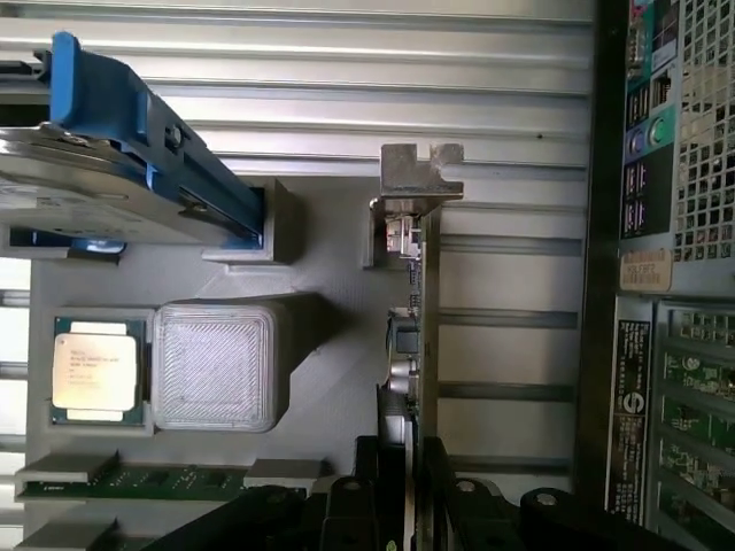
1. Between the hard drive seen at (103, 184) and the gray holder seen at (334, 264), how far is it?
roughly 13.5 cm
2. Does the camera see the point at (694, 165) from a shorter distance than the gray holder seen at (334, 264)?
yes
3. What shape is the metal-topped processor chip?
square with rounded corners
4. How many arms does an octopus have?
An octopus has eight arms.
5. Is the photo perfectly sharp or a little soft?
a little soft
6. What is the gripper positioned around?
an upright circuit card
